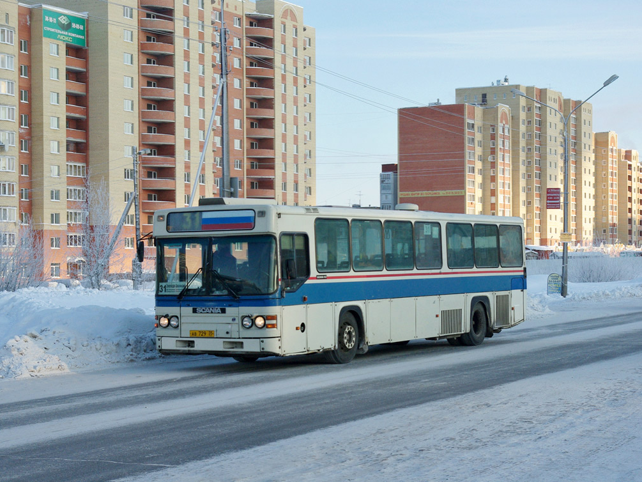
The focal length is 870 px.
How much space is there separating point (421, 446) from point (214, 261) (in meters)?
7.02

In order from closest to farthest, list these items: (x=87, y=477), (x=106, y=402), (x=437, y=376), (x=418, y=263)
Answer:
(x=87, y=477), (x=106, y=402), (x=437, y=376), (x=418, y=263)

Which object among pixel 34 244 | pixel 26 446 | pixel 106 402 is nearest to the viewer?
pixel 26 446

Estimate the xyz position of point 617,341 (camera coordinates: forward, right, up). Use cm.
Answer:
(1956, 666, -225)

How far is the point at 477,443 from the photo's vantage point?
27.9ft

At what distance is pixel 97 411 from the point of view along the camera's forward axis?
10.7 meters

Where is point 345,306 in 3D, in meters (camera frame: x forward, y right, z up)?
(15.70, 0.45, -1.18)

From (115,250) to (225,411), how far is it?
58700 millimetres

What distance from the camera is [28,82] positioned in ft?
259

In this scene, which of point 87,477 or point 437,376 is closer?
point 87,477

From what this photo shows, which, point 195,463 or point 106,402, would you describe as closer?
point 195,463

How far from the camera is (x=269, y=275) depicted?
14237 millimetres

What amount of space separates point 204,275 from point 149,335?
3.19 meters

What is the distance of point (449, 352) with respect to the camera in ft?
59.5

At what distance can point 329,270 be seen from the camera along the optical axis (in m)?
15.4

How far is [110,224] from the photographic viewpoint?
74937 millimetres

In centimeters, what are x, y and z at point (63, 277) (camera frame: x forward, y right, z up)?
(7809, -2321, -331)

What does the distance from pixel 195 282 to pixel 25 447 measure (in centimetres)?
637

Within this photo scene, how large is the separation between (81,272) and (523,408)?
5993 cm

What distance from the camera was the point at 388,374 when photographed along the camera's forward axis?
14.2m

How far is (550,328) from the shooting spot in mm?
24311

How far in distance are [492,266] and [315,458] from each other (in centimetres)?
1321

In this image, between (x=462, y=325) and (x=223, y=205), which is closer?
(x=223, y=205)
